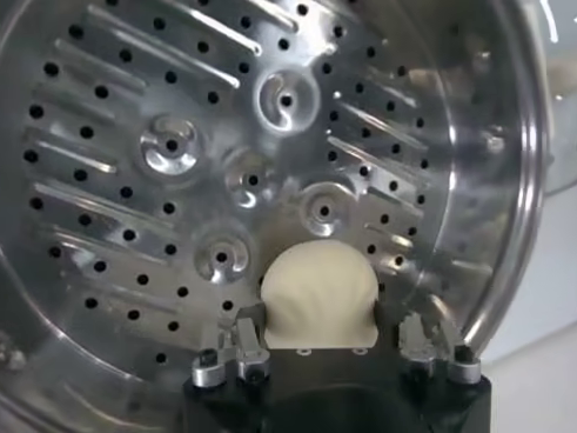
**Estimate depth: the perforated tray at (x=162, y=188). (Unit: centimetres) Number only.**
22.7

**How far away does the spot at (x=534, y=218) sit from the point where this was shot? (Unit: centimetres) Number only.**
21.3

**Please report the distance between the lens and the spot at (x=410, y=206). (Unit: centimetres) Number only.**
26.9

